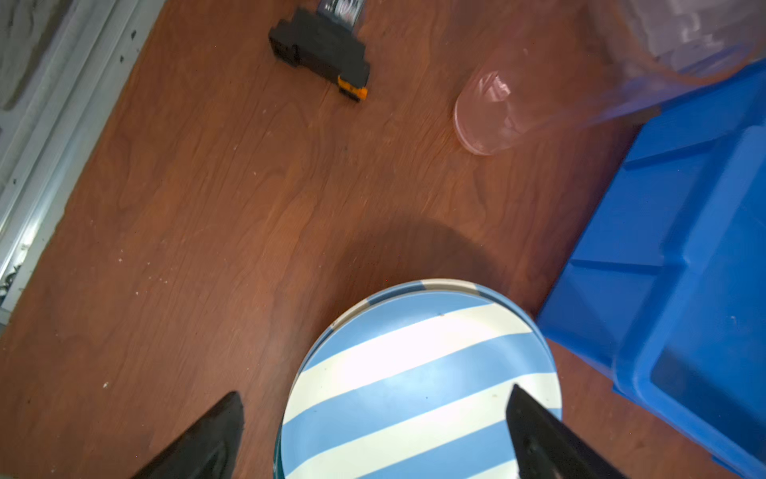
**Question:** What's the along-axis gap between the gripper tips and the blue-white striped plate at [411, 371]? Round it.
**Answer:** around 8 cm

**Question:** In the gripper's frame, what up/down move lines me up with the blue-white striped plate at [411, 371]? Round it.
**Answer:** down 7 cm

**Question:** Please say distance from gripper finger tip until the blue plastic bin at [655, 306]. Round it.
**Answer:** around 18 cm

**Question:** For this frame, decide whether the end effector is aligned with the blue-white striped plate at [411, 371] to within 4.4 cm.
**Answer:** no

